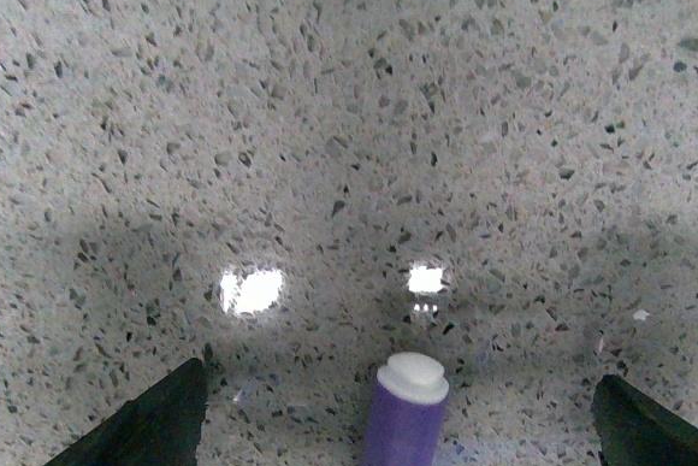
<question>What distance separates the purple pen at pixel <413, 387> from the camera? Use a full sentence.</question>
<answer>Measured from the camera, the purple pen at pixel <413, 387> is 4 inches away.</answer>
